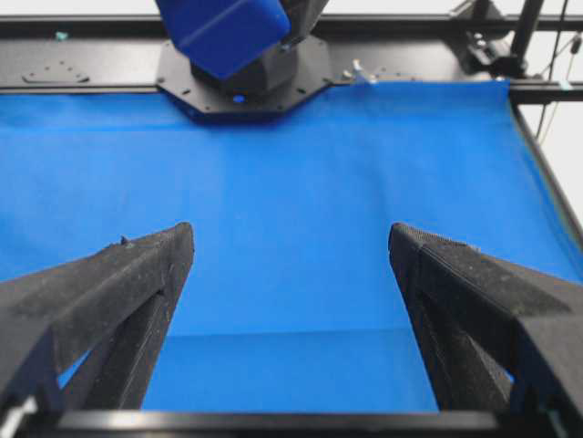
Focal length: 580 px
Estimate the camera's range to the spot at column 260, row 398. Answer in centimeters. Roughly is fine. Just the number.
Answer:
42
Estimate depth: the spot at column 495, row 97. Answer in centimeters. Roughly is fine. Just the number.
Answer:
67
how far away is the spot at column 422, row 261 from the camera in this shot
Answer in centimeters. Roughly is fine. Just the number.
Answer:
13
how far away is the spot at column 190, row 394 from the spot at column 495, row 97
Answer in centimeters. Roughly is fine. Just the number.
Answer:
48
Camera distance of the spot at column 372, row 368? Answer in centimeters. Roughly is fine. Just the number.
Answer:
44
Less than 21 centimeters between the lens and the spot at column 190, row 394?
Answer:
no
